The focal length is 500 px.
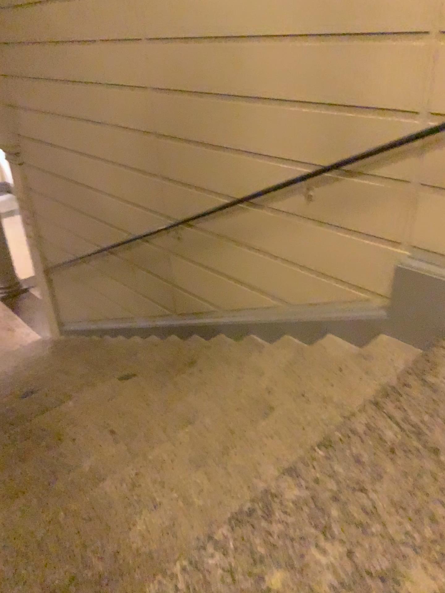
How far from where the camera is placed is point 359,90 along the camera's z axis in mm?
2264

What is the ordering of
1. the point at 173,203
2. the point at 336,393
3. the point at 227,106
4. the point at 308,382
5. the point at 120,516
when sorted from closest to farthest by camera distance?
1. the point at 120,516
2. the point at 336,393
3. the point at 308,382
4. the point at 227,106
5. the point at 173,203

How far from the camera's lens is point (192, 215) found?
11.7ft

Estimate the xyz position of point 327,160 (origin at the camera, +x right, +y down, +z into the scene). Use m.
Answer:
(0.54, -0.67, 2.54)

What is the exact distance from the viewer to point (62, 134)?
4531mm

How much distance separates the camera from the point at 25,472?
8.07 ft

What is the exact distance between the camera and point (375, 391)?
2.10 m

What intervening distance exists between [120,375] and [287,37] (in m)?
2.47

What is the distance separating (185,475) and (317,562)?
2.27ft

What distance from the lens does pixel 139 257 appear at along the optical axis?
4387 mm

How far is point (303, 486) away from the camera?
1601mm

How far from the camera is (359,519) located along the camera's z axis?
1478 millimetres

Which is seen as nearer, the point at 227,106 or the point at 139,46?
the point at 227,106

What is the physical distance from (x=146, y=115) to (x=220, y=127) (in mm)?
777

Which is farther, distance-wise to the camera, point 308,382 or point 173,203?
point 173,203

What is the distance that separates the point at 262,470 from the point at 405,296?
1.15 meters

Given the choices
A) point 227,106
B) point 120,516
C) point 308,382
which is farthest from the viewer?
point 227,106

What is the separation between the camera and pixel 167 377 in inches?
127

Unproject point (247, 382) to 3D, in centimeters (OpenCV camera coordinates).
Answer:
(14, 50, 268)

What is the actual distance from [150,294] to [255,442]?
8.77 feet

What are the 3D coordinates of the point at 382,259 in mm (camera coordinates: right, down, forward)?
(812, -155, 2504)

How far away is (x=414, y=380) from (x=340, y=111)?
4.23 feet

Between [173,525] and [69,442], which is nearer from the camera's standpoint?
[173,525]
